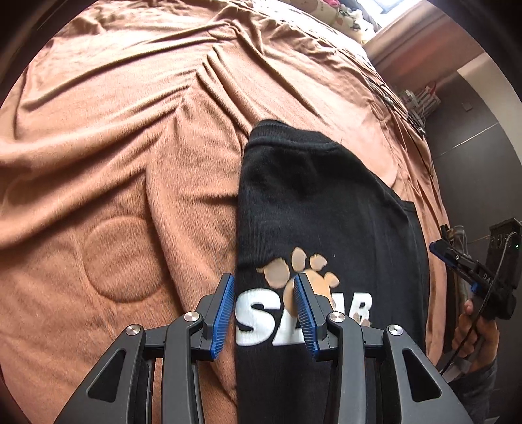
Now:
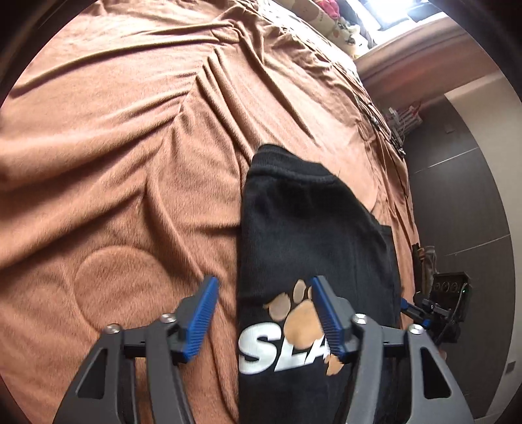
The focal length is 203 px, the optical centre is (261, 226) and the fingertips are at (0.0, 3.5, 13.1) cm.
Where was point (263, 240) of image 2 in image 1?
[257, 206]
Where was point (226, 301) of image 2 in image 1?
[225, 268]
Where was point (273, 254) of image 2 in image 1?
[268, 220]
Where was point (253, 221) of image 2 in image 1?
[246, 188]
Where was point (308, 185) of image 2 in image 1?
[307, 152]
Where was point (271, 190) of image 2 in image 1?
[266, 158]
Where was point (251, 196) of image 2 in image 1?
[246, 166]
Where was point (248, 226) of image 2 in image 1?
[242, 193]
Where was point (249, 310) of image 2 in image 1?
[242, 275]
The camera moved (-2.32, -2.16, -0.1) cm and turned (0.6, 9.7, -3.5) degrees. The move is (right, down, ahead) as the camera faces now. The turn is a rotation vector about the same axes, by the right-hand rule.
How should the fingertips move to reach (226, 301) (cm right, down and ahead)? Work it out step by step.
Match in image 1: (225, 268)
Lens distortion: small
With the camera's turn undone = (225, 268) rotated by (-0.6, -9.7, 3.5) degrees = (185, 269)
Shift in x = 185 - 226 = -41 px
Pixels from centre = 185 - 261 = -76 px
Depth = (focal length * move right - pixels from centre * move ahead) / shift = (203 * (-2.32) - (-76) * (-0.1)) / (-41) = (-470.96 - 7.6) / (-41) = -478.56 / (-41) = 11.7 cm
Right of the camera ~ -2.2 cm
Down from the camera ~ 4.6 cm
From the fingertips = (right, down, depth) - fingertips = (-2.2, 4.6, 11.7) - (0.0, 3.5, 13.1) = (-2.2, 1.1, -1.4) cm
If I closed now, would that point be between the fingertips? maybe
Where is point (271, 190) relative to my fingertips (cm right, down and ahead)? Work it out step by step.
Match in image 1: (266, 158)
Lens distortion: small
With the camera's turn undone = (266, 158) rotated by (-0.6, -9.7, 3.5) degrees = (236, 159)
Shift in x = 236 - 271 = -35 px
Pixels from centre = 236 - 261 = -25 px
Depth = (focal length * move right - pixels from centre * move ahead) / shift = (203 * (-2.32) - (-25) * (-0.1)) / (-35) = (-470.96 - 2.5) / (-35) = -473.46 / (-35) = 13.5 cm
Right of the camera = (x - centre x) * depth / focal length = (271 - 261) * 13.5 / 203 = 0.7 cm
Down from the camera = (y - centre y) * depth / focal length = (190 - 226) * 13.5 / 203 = -2.4 cm
From the fingertips = (right, down, depth) - fingertips = (0.7, -2.4, 13.5) - (0.0, 3.5, 13.1) = (0.7, -5.9, 0.4) cm
If I closed now, would that point be between the fingertips? no
